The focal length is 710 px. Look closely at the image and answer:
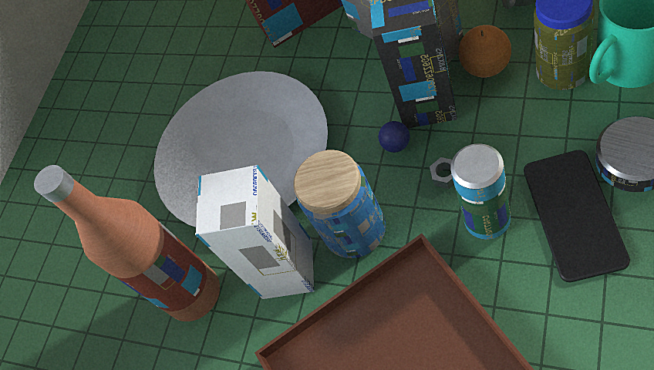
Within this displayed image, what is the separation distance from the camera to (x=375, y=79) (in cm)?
97.9

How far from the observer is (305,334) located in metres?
0.828

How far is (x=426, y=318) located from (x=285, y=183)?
261 mm

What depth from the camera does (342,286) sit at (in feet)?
2.778

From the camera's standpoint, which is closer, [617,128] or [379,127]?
[617,128]

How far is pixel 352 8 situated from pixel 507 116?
26.3cm

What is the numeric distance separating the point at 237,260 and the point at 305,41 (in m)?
0.413

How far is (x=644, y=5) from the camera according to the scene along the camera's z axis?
848mm

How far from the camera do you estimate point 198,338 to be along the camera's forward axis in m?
0.867

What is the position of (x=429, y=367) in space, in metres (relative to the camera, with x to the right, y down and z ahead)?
(0.111, 0.197, 0.770)

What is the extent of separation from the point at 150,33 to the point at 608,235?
76.1 centimetres

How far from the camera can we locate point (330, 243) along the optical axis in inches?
32.60

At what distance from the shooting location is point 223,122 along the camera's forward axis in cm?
101.3

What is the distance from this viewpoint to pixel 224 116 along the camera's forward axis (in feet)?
3.332

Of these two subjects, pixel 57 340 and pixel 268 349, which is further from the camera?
pixel 57 340

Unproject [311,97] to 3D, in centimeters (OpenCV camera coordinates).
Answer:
(-2.1, -11.9, 96.6)

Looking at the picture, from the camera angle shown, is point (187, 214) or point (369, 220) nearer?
point (369, 220)
